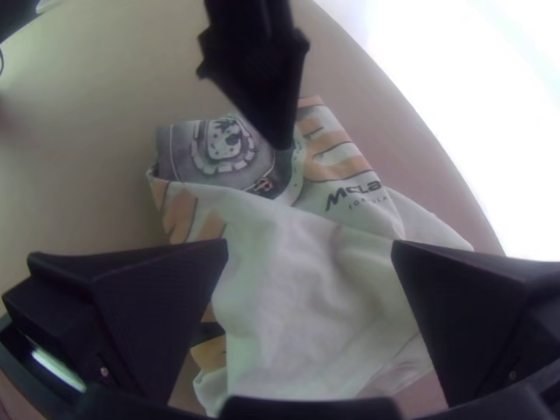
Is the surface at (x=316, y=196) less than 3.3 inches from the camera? No.
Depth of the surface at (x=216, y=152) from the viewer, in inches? 8.6
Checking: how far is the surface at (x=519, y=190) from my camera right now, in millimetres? 388
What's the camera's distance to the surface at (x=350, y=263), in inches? 6.5
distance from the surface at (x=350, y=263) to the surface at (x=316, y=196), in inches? 2.4
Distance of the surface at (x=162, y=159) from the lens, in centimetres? 21.3
